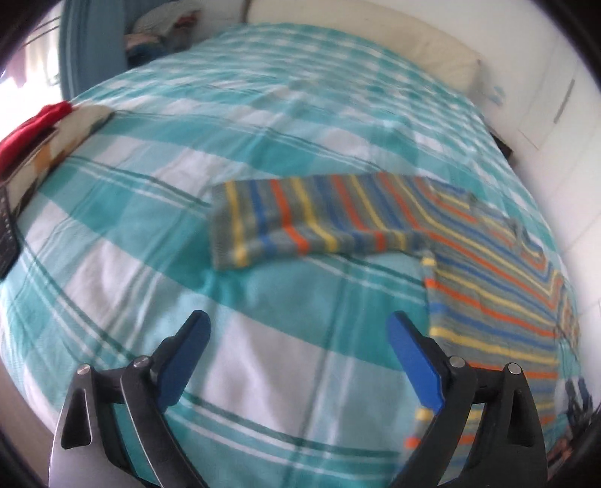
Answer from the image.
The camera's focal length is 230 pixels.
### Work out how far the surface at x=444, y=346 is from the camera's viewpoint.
174mm

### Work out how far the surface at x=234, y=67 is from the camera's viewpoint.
606mm

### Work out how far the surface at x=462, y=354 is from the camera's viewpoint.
174mm

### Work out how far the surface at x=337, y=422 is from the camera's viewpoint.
137mm

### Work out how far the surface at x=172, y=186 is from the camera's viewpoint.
237mm

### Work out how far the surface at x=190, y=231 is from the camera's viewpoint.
208mm

